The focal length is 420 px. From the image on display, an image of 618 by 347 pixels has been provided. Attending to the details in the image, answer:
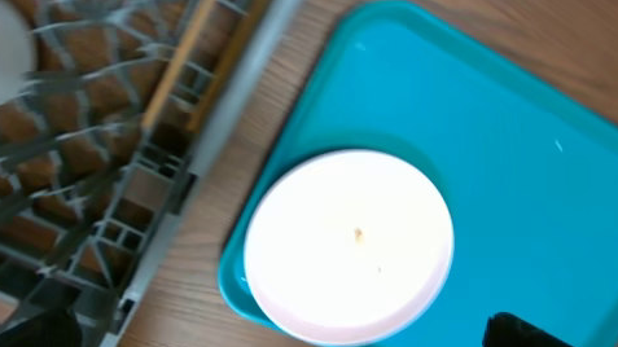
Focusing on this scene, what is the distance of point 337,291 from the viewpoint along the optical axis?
38.7cm

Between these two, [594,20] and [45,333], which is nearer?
[45,333]

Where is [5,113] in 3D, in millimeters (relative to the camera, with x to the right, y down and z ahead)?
(-234, -47, 310)

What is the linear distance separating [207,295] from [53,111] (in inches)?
8.04

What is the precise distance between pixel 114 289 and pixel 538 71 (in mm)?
414

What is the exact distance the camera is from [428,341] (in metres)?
0.43

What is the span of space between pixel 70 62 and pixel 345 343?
13.09 inches

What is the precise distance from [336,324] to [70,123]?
28.9cm

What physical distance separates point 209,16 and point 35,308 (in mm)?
254

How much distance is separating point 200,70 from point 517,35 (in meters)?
0.27

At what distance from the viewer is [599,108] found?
0.40 meters

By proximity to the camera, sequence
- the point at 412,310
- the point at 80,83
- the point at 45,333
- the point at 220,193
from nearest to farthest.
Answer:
1. the point at 45,333
2. the point at 80,83
3. the point at 220,193
4. the point at 412,310

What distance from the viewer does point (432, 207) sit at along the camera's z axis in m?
0.38

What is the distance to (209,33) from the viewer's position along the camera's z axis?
32.3 cm

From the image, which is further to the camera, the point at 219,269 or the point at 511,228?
the point at 511,228

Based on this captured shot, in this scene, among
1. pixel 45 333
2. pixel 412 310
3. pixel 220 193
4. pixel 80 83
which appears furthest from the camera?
pixel 412 310

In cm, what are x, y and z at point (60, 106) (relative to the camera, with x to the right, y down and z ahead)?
(-19.4, -5.2, 31.7)

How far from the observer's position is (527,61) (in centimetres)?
38.0

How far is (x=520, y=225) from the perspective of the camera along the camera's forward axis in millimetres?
417

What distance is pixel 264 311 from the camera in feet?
1.21

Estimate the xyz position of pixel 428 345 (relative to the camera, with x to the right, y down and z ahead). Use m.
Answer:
(0.122, 0.176, 0.434)

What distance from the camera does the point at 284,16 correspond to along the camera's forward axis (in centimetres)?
24.0

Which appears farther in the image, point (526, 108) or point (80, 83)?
point (526, 108)
